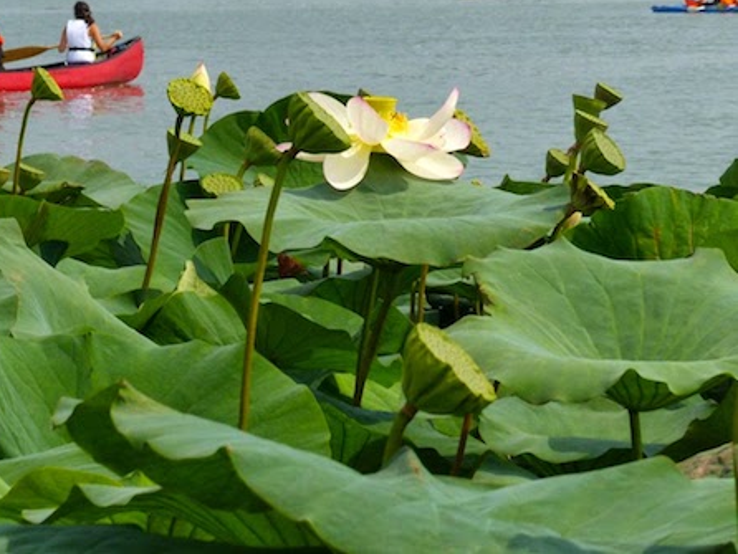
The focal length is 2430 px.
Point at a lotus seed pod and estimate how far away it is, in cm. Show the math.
Position in the image: (442, 374)
Opposite edges: (407, 336), (479, 412)
Size in the image = sqrt((479 - 407)**2 + (412 - 336)**2) = 105 px
True size ~ 9.6 cm
Depth = focal length * true size / size in the image = 2430 * 9.6 / 105 = 222.2 cm
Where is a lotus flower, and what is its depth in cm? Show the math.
Position in the image: (392, 139)
Opposite edges: (301, 154), (469, 141)
Size in the image = sqrt((469 - 301)**2 + (154 - 141)**2) = 169 px
True size ~ 21.3 cm
Depth = focal length * true size / size in the image = 2430 * 21.3 / 169 = 306.3 cm
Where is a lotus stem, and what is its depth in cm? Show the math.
Position in the image: (257, 288)
Opposite edges: (240, 427), (283, 156)
Size in the image = sqrt((283 - 240)**2 + (427 - 156)**2) = 274 px
True size ~ 28.9 cm
Depth = focal length * true size / size in the image = 2430 * 28.9 / 274 = 256.3 cm
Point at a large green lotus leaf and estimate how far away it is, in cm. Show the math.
Position in the image: (392, 217)
Opposite edges: (187, 214), (558, 217)
Size in the image = sqrt((558 - 187)**2 + (217 - 214)**2) = 371 px
True size ~ 46.4 cm
Depth = focal length * true size / size in the image = 2430 * 46.4 / 371 = 303.9 cm
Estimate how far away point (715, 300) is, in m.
2.90
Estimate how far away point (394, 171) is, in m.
3.13
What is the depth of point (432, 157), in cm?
312.4
